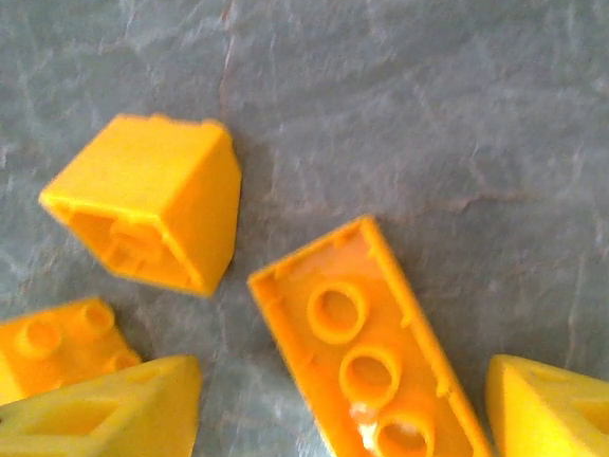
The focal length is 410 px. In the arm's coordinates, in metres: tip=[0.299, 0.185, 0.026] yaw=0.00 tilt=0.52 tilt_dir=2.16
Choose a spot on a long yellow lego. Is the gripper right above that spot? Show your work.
Long yellow lego: pixel (374, 377)
Where the gripper would land: (344, 375)
Gap right in the image ≈ 0.007 m
Gap up in the image ≈ 0.001 m
Image right, in the arm's axes = (cos(yaw), sin(yaw)) = (cos(0.00), sin(0.00)) = (1.000, 0.000)
Image up, in the arm's axes = (-sin(yaw), cos(yaw)) = (0.000, 1.000)
Move = gap right × image right + gap up × image up = 0.007 × (1.000, 0.000) + 0.001 × (0.000, 1.000) = (0.007, 0.001) m
Target = tip + move = (0.299, 0.185) + (0.007, 0.001) = (0.306, 0.186) m
Length of the move = √(0.007² + 0.001²) = 0.007 m
Lined up (within 0.02 m)? 0.007 < 0.02, so yes
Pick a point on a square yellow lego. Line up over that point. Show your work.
Square yellow lego: pixel (149, 196)
Where the gripper would land: (344, 375)
Gap right in the image ≈ -0.036 m
Gap up in the image ≈ 0.040 m
Image right, in the arm's axes = (cos(yaw), sin(yaw)) = (cos(0.00), sin(0.00)) = (1.000, 0.000)
Image up, in the arm's axes = (-sin(yaw), cos(yaw)) = (0.000, 1.000)
Move = gap right × image right + gap up × image up = -0.036 × (1.000, 0.000) + 0.040 × (0.000, 1.000) = (-0.036, 0.040) m
Target = tip + move = (0.299, 0.185) + (-0.036, 0.040) = (0.263, 0.225) m
Length of the move = √((-0.036)² + 0.040²) = 0.054 m
Already lined up (within 0.02 m)? 0.054 ≥ 0.02, so no
